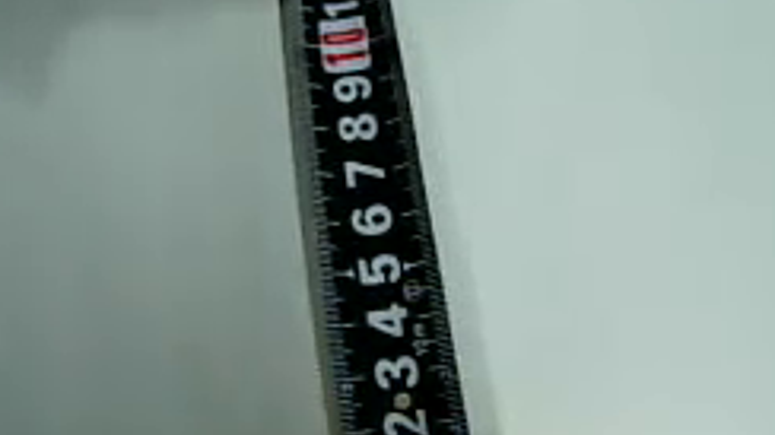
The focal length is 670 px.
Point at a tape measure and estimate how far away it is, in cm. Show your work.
Pixel: (385, 325)
Edges: (305, 208), (420, 188)
Apparent size = sqrt((420 - 305)^2 + (208 - 188)^2) = 117 px
True size ≈ 2.1 cm
Distance from the camera = focal length * true size / apparent size = 670 * 2.1 / 117 = 12.0 cm
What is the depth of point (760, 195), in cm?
13.9
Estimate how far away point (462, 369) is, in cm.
13.1
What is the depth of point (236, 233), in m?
0.143
